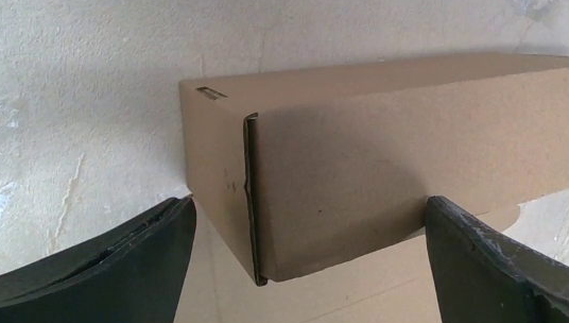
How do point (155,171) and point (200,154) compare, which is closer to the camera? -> point (200,154)
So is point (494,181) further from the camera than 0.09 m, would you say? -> yes
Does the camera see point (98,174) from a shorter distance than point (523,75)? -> no
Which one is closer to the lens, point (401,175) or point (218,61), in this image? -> point (401,175)
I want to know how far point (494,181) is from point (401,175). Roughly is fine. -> 0.04 m
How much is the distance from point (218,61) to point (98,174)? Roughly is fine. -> 0.07 m
